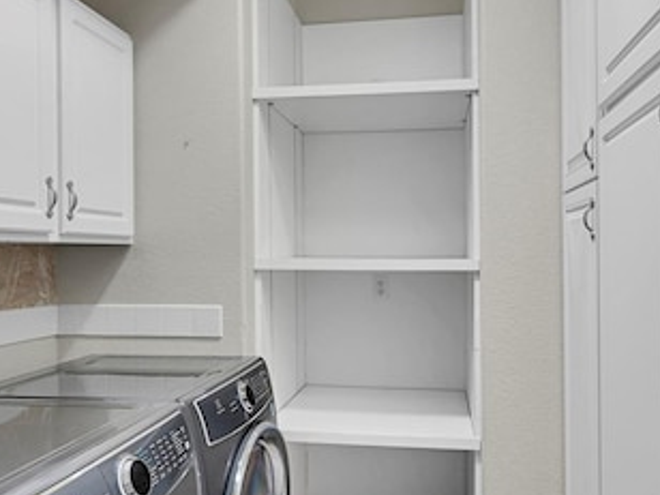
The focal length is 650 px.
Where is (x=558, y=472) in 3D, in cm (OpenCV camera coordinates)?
(72, 71, 200)

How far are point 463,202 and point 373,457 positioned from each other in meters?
1.21

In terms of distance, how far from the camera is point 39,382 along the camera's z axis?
183cm

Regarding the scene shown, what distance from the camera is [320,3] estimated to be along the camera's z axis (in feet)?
9.74

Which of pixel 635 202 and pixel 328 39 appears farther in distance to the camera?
pixel 328 39

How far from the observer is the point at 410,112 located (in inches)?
98.4

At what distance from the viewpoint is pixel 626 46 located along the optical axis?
52.2 inches

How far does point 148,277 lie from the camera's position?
2.22 meters

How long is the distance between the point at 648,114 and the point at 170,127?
1540 millimetres

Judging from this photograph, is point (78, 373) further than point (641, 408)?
Yes

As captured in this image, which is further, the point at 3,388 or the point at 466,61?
the point at 466,61

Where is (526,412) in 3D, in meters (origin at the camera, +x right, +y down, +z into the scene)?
(0.62, 0.52, 2.01)

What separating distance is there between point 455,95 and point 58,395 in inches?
60.8

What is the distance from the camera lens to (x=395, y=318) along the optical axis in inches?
113

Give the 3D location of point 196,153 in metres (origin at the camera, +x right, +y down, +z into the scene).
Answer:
(-0.45, -0.32, 2.20)

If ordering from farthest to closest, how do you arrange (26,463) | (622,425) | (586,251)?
(586,251) → (622,425) → (26,463)

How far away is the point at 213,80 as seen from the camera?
2.18 m

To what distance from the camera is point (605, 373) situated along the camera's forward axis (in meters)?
1.48

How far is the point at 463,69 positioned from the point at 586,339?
4.90 ft

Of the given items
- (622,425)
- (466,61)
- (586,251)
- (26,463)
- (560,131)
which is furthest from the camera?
(466,61)

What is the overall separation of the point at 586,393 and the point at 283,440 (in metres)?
0.91

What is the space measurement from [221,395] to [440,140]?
5.38 feet

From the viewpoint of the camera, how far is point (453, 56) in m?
2.84
